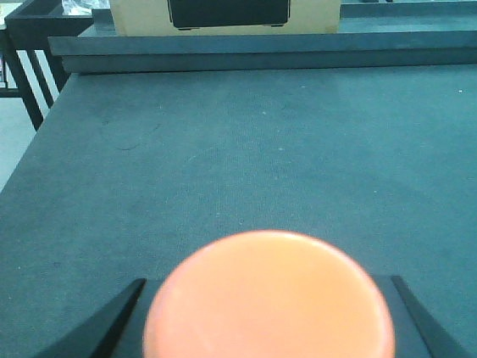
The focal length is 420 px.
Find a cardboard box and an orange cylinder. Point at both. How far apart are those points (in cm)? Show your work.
Cardboard box: pixel (138, 17), depth ≈ 83.4 cm
Orange cylinder: pixel (268, 320), depth ≈ 8.3 cm
Offset in the image plane ≈ 43.3 cm
Depth offset = 83.4 − 8.3 = 75.1 cm
Total distance = √(offset in the image plane² + depth offset²) = √(43.3² + 75.1²) = 86.7 cm
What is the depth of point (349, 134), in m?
0.731
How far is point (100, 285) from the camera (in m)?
0.489
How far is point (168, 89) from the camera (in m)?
0.845
